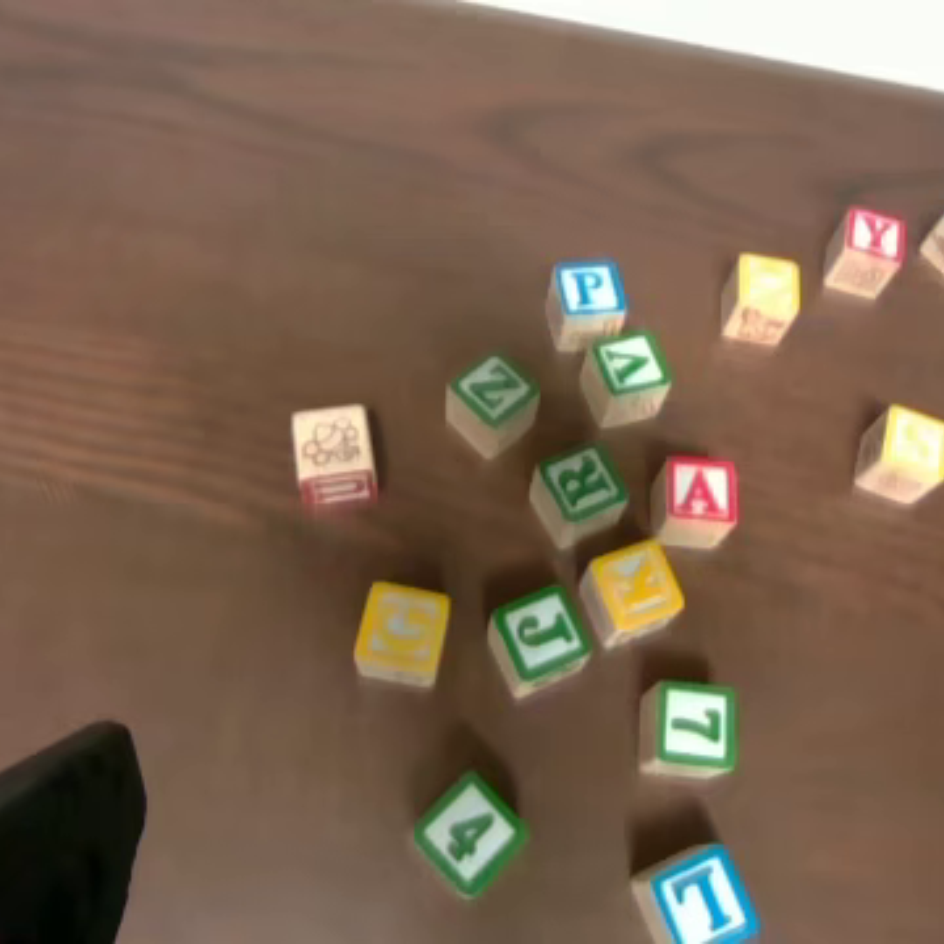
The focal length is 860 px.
Query: Which is farther from the tips of the gripper's fingers, the yellow block at (916, 433) or the yellow cube at (630, 588)?
Result: The yellow block.
Query: quick one: does the green-framed cube at (491, 392) have to move left or right to line up with the gripper?
Result: Right.
Query: Given the yellow cube at (630, 588), is the green-framed cube at (491, 392) down or up from it in the picture?
Result: Up.
